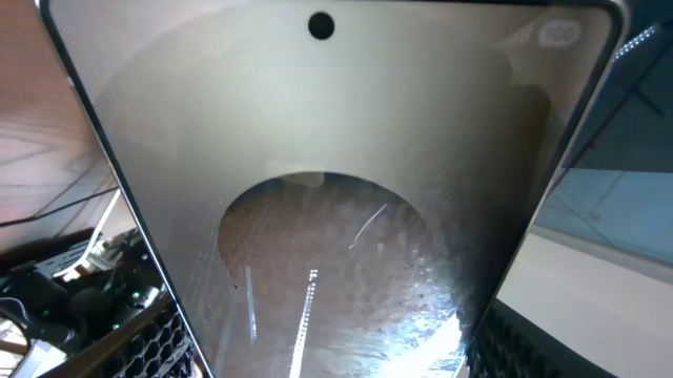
<question>Given the wrist camera frame, should the end effector be moved up or down to point directly at the phone at pixel <334, 134>?
1) down
2) up</question>
<answer>2</answer>
